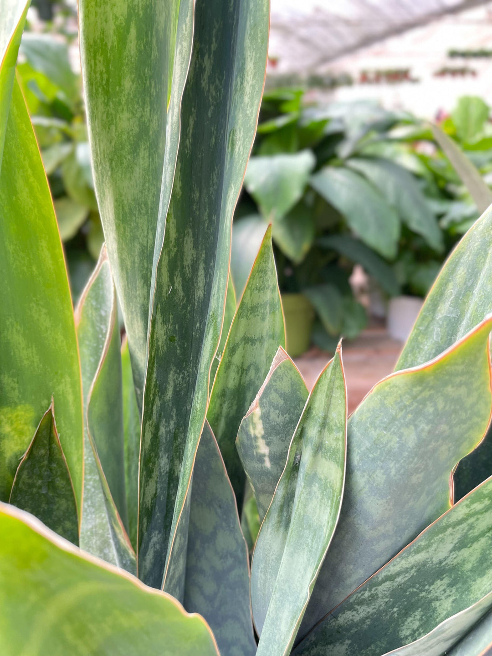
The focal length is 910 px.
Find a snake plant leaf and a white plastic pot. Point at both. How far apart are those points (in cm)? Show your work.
Snake plant leaf: pixel (101, 421), depth: about 71.3 cm
White plastic pot: pixel (402, 315), depth: about 238.2 cm
Gap across the image: about 53.7 cm
Depth gap = 238.2 - 71.3 = 166.9 cm
Total distance = sqrt(gap across the image^2 + depth gap^2) = sqrt(53.7^2 + 166.9^2) = 175.3 cm
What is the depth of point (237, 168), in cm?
65.8
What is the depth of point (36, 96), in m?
2.209
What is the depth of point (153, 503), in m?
0.683
